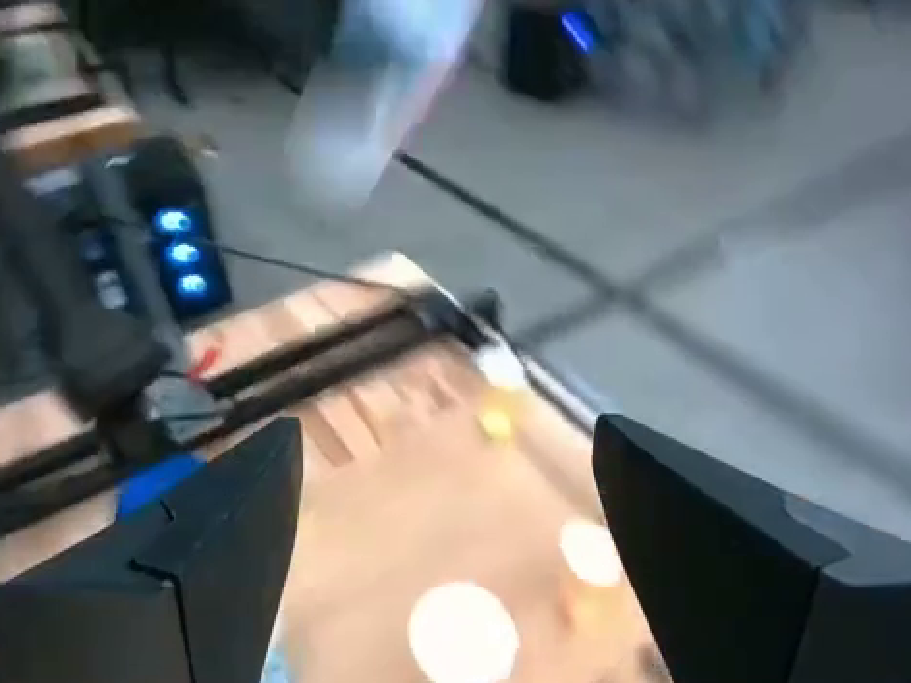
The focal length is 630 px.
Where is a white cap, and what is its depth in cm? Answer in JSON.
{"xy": [460, 626], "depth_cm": 27.1}
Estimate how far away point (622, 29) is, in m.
3.371
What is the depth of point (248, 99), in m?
3.717
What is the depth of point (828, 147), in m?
2.813
